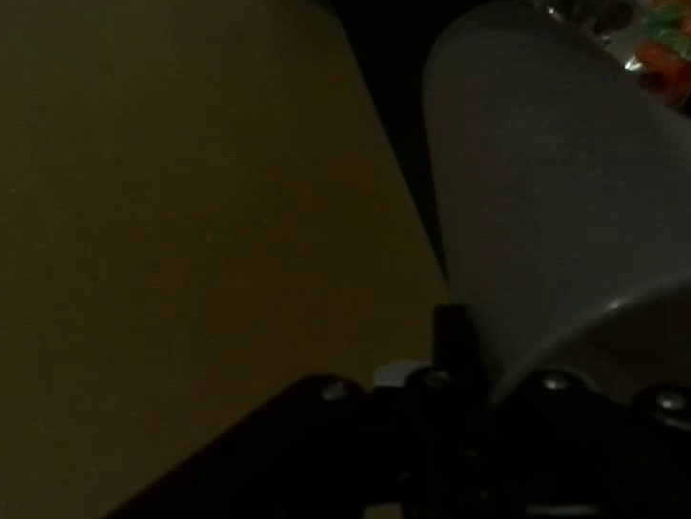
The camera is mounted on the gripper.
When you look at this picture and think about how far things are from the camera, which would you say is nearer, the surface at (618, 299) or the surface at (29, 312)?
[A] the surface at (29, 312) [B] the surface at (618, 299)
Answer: [B] the surface at (618, 299)
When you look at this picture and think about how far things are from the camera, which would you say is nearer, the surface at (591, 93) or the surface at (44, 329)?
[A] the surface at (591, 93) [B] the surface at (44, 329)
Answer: [A] the surface at (591, 93)
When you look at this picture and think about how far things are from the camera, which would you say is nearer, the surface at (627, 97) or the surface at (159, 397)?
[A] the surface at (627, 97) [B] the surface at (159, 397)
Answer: [A] the surface at (627, 97)
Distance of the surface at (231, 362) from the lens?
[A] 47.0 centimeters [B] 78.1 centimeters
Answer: [A] 47.0 centimeters
